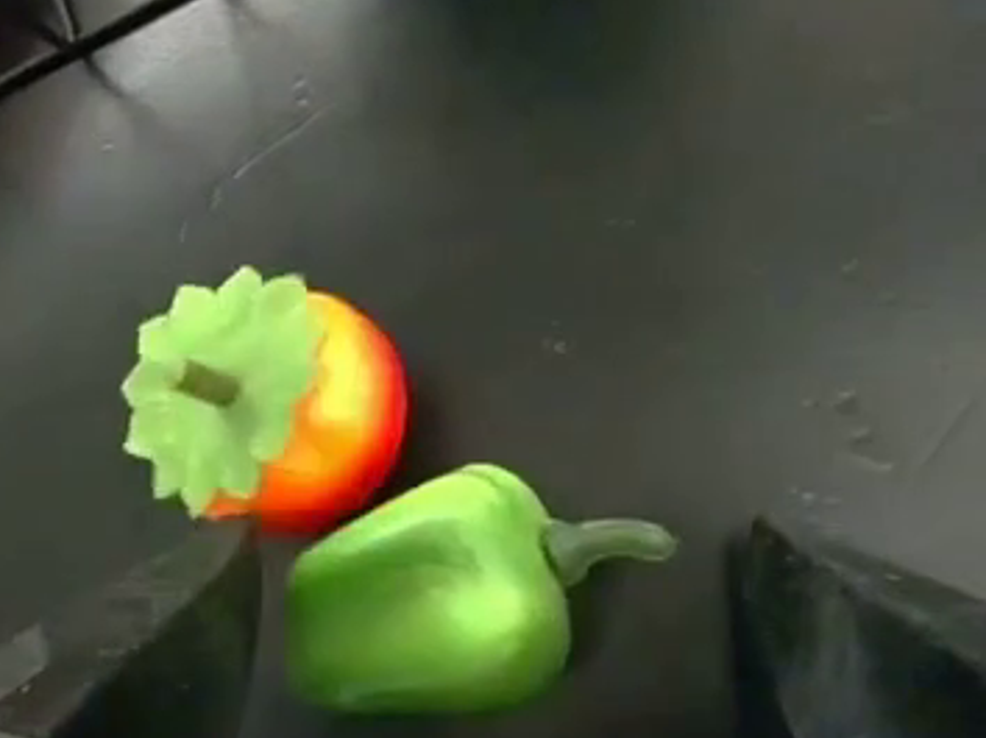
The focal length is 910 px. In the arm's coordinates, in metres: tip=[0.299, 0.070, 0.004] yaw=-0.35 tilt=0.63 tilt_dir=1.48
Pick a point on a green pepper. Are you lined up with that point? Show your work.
Green pepper: at (433, 597)
Going straight down, the gripper lands at: (509, 552)
Error right in the image ≈ -0.008 m
Error up in the image ≈ -0.005 m
Image right, in the arm's axes = (cos(yaw), sin(yaw)) = (cos(-0.35), sin(-0.35)) = (0.939, -0.343)
Image up, in the arm's axes = (-sin(yaw), cos(yaw)) = (0.343, 0.939)
Move = error right × image right + error up × image up = -0.008 × (0.939, -0.343) + (-0.005) × (0.343, 0.939) = (-0.009, -0.002) m
New position = tip + move = (0.299, 0.070) + (-0.009, -0.002) = (0.290, 0.068) m
Length of the move = √((-0.009)² + (-0.002)²) = 0.009 m
Lined up (within 0.02 m)? 0.009 < 0.02, so yes
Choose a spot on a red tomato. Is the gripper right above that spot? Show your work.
Red tomato: at (321, 416)
Going straight down, the gripper lands at: (509, 552)
Error right in the image ≈ -0.021 m
Error up in the image ≈ 0.016 m
Image right, in the arm's axes = (cos(yaw), sin(yaw)) = (cos(-0.35), sin(-0.35)) = (0.939, -0.343)
Image up, in the arm's axes = (-sin(yaw), cos(yaw)) = (0.343, 0.939)
Move = error right × image right + error up × image up = -0.021 × (0.939, -0.343) + 0.016 × (0.343, 0.939) = (-0.014, 0.022) m
New position = tip + move = (0.299, 0.070) + (-0.014, 0.022) = (0.285, 0.092) m
Length of the move = √((-0.014)² + 0.022²) = 0.026 m
Lined up (within 0.02 m)? 0.026 ≥ 0.02, so no
